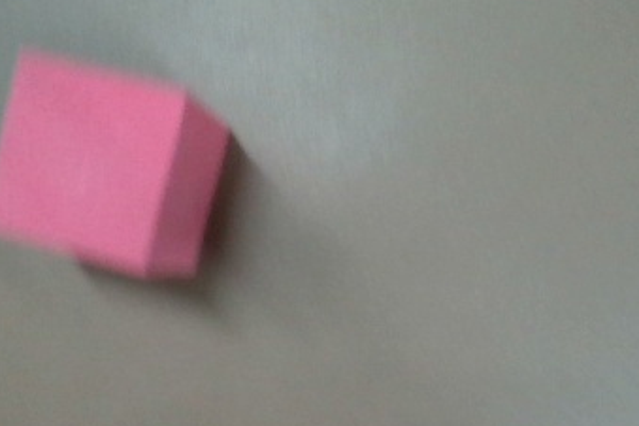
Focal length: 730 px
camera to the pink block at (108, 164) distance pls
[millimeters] 240 millimeters.
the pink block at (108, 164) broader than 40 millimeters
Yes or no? Yes
